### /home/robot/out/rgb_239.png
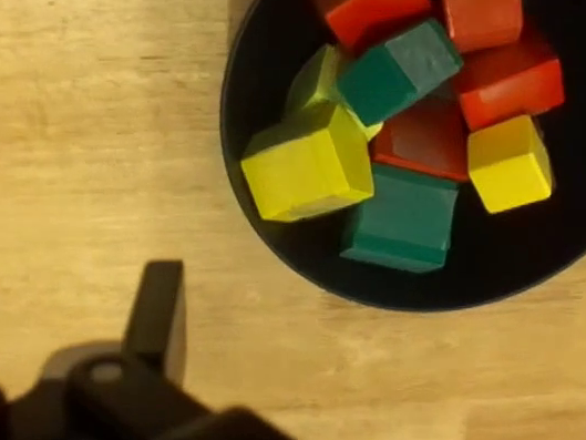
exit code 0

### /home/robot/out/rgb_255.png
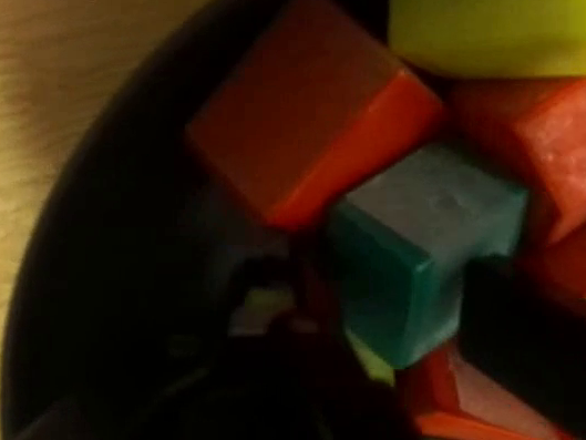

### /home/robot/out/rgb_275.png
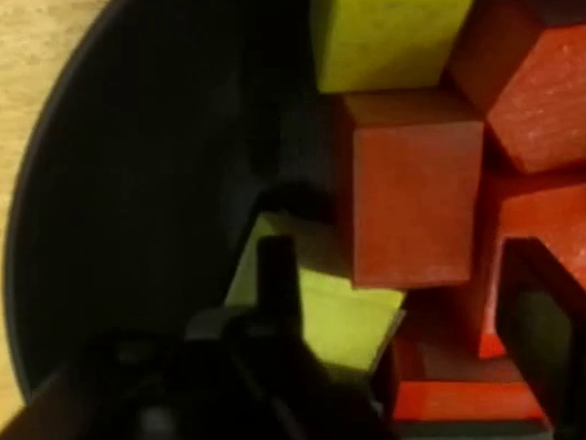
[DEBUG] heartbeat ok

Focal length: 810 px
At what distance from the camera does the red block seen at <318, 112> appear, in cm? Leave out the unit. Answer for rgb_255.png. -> 14.6
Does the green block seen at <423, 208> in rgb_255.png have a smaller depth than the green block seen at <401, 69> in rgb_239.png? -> yep
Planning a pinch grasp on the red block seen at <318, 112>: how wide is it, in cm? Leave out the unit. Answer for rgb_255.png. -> 3.8
